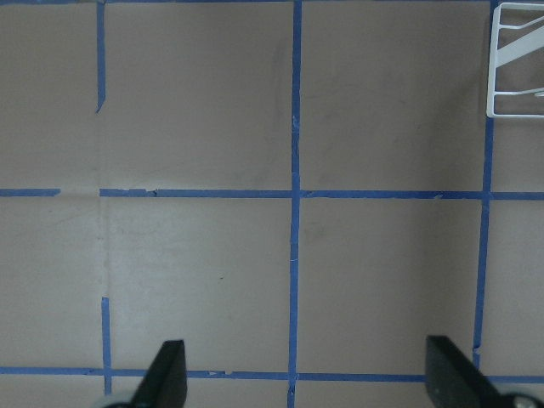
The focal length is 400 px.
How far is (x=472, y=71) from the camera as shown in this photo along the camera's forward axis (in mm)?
482

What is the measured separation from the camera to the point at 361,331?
1.686ft

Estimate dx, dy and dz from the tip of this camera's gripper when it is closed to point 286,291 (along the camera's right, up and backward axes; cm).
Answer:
(0.4, -5.5, -35.2)

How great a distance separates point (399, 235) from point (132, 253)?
1.127 feet

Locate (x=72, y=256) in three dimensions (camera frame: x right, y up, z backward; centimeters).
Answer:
(-26.2, -6.8, -51.5)

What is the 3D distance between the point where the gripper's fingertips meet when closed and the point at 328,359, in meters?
0.391

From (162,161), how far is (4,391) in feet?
1.263

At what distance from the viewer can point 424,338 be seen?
513 mm

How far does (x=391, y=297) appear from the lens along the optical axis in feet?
1.670

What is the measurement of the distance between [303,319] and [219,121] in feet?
0.901

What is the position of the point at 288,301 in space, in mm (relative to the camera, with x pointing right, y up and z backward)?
(19, -126, -513)

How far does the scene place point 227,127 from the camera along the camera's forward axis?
49.6 cm

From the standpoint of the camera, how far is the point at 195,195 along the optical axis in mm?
504

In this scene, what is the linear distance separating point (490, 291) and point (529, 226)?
0.096 m

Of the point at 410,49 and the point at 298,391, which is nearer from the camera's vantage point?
the point at 410,49

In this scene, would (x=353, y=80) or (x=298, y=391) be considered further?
(x=298, y=391)

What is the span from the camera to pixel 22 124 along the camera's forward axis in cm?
50.1

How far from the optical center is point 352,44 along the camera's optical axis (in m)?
0.483

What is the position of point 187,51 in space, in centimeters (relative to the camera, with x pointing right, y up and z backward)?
(-10.7, 18.9, -48.8)

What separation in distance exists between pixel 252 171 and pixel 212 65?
0.456ft

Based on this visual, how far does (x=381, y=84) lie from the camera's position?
48.6 centimetres

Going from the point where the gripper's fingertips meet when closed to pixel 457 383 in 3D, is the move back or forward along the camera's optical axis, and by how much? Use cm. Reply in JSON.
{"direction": "back", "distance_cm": 4.1}

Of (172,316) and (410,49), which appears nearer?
(410,49)

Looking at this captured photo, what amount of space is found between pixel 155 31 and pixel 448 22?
35.7 cm

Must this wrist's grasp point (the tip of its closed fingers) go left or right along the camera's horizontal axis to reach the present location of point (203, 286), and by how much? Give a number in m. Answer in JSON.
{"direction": "left", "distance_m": 0.103}
